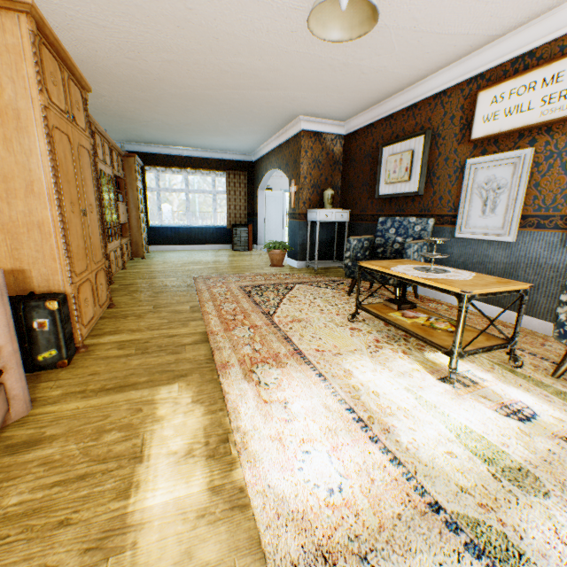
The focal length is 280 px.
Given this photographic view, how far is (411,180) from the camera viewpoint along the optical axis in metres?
4.57

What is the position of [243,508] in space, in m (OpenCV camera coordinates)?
(-0.17, 0.96, 1.21)

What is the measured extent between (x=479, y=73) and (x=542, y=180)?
5.39ft

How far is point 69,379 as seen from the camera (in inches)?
83.0

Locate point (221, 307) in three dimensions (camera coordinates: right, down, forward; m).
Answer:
(-0.80, 0.32, 3.68)

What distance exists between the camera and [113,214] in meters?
5.81

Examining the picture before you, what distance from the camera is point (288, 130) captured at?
21.5ft

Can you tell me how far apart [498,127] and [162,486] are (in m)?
4.57

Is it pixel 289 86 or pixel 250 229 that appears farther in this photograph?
pixel 250 229

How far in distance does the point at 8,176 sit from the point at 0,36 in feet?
2.96

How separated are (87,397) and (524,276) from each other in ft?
14.3

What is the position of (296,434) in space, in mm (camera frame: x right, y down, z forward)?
(71, 839, 1574)

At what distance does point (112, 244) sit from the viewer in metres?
5.19

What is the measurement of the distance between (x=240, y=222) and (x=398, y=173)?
20.5 feet

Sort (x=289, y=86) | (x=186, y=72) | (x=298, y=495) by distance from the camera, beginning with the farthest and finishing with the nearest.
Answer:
(x=289, y=86), (x=186, y=72), (x=298, y=495)

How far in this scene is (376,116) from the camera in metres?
5.28

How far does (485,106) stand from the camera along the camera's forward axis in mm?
3420

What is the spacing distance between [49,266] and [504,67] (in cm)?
513

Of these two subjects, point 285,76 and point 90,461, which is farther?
point 285,76

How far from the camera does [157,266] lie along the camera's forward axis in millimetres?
6641

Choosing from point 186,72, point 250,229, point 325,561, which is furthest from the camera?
point 250,229

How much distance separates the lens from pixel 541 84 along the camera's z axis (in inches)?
114

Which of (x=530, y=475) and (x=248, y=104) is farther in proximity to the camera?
(x=248, y=104)
